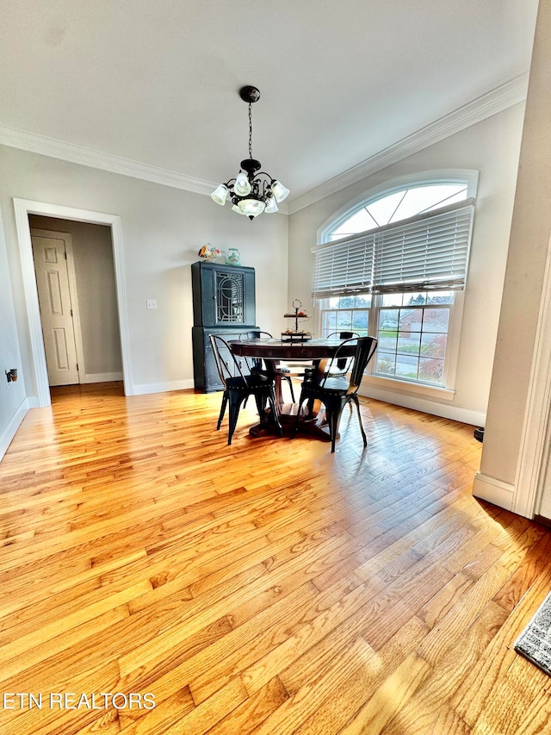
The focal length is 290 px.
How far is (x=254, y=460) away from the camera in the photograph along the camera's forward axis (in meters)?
2.02

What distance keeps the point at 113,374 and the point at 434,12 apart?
5385 mm

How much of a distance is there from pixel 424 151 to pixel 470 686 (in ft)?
12.7

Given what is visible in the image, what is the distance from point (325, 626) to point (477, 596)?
1.87 feet

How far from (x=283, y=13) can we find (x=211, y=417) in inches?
118

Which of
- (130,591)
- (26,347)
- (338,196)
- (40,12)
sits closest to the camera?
(130,591)

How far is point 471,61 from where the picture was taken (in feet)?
6.73

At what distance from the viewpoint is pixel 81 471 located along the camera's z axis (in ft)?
6.12

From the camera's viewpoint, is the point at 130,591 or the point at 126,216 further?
the point at 126,216

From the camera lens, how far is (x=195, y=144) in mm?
3037

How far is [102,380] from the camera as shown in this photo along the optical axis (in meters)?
4.79

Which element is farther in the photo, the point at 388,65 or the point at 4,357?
the point at 4,357

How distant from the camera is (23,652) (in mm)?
850

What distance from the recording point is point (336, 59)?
204 cm

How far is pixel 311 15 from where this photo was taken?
5.74 ft

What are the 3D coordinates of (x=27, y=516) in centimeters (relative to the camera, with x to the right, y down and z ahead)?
(-126, 76, 145)

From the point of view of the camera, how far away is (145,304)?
375cm

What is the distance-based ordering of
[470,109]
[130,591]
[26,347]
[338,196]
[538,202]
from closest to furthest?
[130,591] → [538,202] → [470,109] → [26,347] → [338,196]

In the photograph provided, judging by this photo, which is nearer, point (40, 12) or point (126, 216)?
point (40, 12)

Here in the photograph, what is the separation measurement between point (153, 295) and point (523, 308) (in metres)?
3.78

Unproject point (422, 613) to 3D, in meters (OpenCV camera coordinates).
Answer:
(0.50, 0.83, 0.97)

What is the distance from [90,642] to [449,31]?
3.58m

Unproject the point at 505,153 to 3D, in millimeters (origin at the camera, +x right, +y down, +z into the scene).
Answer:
(1898, -1760, 2354)
